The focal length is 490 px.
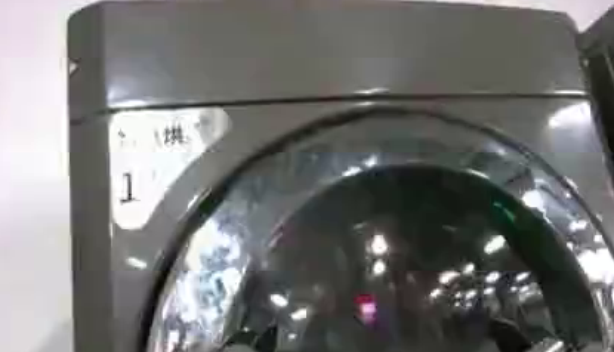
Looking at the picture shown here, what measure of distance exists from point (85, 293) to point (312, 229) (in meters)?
0.255

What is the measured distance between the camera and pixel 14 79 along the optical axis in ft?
4.919

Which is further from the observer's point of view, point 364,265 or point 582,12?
point 582,12

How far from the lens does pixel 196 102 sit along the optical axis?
596mm

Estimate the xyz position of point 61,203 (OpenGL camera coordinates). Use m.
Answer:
(-0.656, -0.078, -1.403)

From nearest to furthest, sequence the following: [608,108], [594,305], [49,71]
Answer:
[594,305] < [608,108] < [49,71]

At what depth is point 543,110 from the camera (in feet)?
2.120

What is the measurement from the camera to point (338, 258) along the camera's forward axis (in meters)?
0.582

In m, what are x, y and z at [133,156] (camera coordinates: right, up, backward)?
(-0.190, 0.021, -0.575)

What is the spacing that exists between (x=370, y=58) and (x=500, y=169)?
0.218 m

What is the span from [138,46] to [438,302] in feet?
1.547

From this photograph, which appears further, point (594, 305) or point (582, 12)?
point (582, 12)

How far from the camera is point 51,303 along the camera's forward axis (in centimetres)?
131.4

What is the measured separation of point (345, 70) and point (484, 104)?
19.0cm

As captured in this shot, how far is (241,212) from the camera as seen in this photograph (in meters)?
0.555

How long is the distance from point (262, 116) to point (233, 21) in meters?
0.130

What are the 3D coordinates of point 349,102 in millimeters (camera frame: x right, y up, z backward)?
(55, 89, -611)

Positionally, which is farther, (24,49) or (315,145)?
(24,49)

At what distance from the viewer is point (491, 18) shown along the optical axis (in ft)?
2.246

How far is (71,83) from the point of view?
63.1 centimetres

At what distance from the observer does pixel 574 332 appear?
0.553 meters

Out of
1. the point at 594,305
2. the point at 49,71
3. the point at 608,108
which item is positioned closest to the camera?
the point at 594,305

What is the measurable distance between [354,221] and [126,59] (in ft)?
1.069
